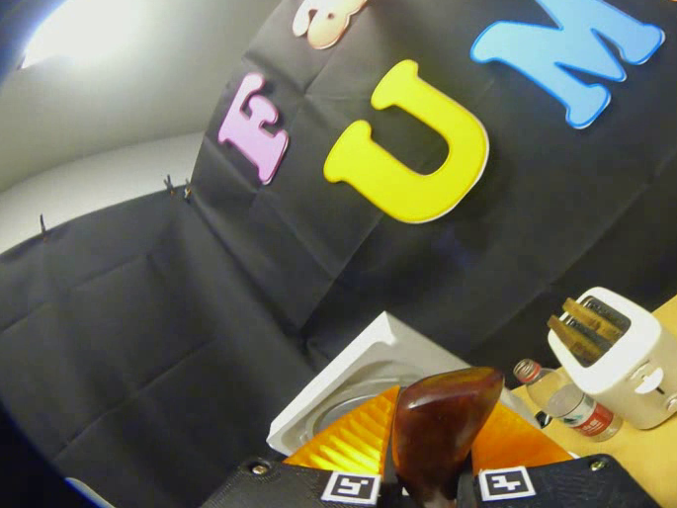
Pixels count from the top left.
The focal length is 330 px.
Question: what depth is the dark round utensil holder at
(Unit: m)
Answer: not in view

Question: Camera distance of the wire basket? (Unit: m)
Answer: no wire basket in view

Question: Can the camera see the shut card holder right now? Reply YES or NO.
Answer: NO

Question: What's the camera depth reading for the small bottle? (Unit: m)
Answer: 0.263m

